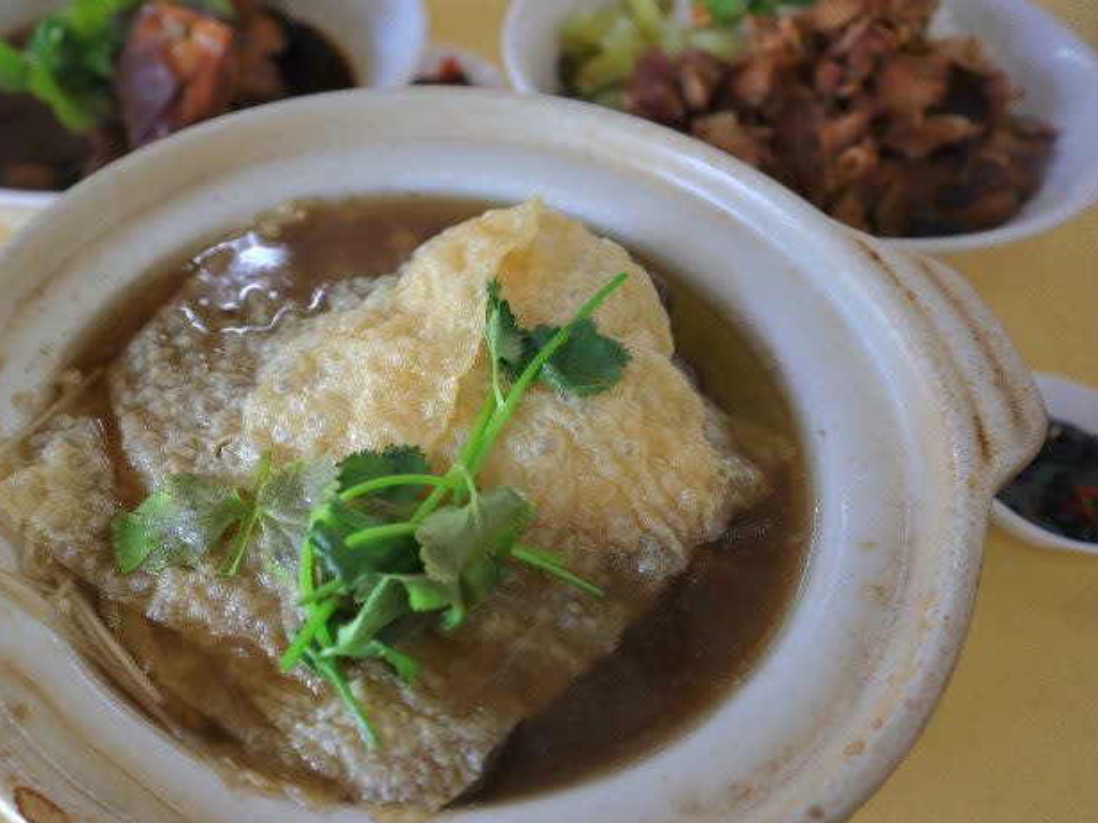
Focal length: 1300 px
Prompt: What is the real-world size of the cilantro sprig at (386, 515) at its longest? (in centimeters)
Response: 10.9

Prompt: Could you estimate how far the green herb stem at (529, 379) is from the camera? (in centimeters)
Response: 28.3

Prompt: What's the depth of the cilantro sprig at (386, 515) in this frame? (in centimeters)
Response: 26.3

